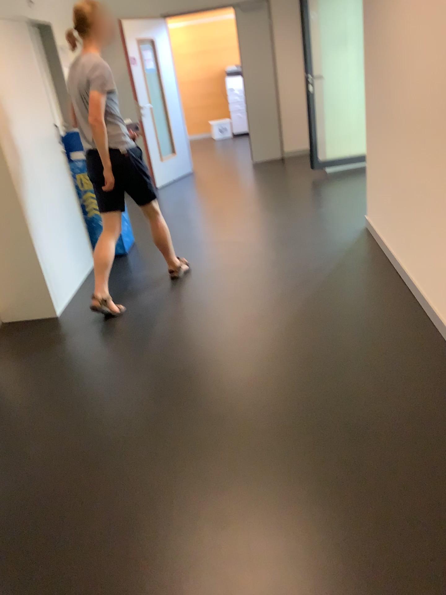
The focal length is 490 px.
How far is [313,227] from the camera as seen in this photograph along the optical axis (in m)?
4.20

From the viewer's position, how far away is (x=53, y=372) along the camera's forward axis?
2.78m

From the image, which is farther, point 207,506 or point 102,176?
point 102,176

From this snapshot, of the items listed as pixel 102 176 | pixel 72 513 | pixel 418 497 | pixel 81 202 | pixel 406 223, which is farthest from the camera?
pixel 81 202

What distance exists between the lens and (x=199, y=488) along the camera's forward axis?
73.8 inches

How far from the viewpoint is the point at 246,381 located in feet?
7.97

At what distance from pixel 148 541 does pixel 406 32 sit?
260cm

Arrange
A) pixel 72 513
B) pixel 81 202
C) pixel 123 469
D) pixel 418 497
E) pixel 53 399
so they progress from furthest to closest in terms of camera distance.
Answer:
pixel 81 202 > pixel 53 399 > pixel 123 469 > pixel 72 513 > pixel 418 497

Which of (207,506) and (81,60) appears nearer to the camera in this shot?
(207,506)

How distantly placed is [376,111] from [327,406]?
7.09 feet

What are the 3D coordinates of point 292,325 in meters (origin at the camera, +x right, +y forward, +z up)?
(0.39, 2.84, -0.17)

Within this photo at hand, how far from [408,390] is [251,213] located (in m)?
2.97

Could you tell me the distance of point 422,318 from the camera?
2.70 metres

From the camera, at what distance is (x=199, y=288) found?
3484 mm

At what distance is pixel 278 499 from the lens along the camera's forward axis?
5.81 ft

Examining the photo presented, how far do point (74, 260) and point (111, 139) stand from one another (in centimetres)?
116

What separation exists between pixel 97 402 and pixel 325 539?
4.30 ft

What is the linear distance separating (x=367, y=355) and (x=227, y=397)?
2.40 ft

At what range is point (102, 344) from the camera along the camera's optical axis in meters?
2.99

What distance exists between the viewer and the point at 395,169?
298 centimetres

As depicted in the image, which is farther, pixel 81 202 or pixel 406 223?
pixel 81 202

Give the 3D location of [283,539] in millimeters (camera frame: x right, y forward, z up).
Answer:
(195, 1622, -798)

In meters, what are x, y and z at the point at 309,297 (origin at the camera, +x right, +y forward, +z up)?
(0.53, 3.11, -0.01)
